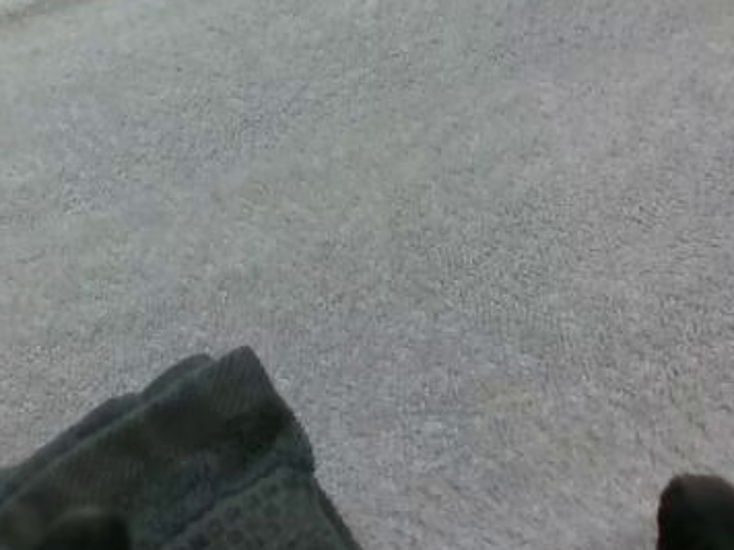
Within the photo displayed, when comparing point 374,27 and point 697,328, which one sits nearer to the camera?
point 697,328

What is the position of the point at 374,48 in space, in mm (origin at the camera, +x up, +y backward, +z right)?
(91, -504, 3)

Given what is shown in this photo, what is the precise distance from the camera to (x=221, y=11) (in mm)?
537

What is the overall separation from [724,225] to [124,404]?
0.656 feet

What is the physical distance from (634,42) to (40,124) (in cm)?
23.5

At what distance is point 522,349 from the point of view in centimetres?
38.9

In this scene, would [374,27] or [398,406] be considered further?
[374,27]

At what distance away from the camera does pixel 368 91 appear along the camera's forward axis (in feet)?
1.59

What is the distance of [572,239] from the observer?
0.42m

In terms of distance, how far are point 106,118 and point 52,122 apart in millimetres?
22

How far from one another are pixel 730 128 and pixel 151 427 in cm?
22.6

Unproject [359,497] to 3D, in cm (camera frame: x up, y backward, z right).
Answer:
(-6.4, -36.0, -0.2)

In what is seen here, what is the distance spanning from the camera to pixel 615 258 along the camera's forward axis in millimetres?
408

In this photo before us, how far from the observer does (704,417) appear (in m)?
0.36

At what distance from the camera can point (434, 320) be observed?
40.2 cm

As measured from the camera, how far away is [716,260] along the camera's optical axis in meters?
0.40

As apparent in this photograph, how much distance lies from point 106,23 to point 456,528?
30.0 centimetres

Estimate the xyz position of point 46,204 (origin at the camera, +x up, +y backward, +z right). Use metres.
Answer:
(0.026, -0.469, -0.120)

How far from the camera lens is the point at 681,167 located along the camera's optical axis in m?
0.43
